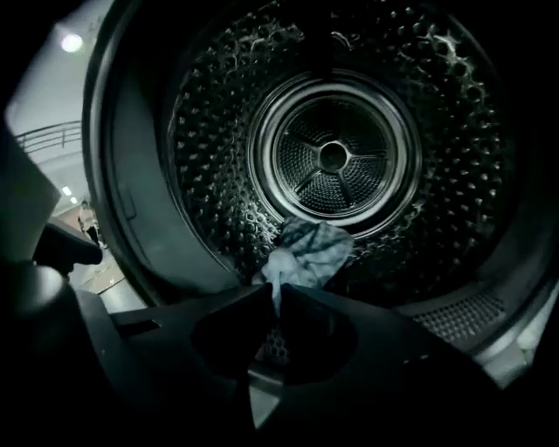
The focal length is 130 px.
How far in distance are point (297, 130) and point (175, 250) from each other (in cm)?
48.0

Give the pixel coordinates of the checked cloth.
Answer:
(303, 252)

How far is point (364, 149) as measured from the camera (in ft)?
1.156

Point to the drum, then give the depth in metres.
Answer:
(332, 158), 0.398 metres

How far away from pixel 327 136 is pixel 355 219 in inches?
11.69

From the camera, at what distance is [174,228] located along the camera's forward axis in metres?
0.120

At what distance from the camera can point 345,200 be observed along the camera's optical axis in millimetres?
432

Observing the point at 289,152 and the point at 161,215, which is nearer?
the point at 161,215

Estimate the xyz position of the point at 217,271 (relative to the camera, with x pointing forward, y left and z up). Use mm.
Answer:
(143, 74, -61)

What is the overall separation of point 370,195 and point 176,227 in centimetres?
51.0

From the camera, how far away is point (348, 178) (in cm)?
40.2

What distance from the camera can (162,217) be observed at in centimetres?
10.9

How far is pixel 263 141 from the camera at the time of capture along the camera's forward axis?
43.2 cm

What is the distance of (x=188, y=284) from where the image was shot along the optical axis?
0.363 feet

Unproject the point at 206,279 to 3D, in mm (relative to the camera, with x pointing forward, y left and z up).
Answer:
(127, 80, -64)

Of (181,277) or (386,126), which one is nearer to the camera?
(181,277)

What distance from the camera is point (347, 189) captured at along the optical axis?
0.417 metres
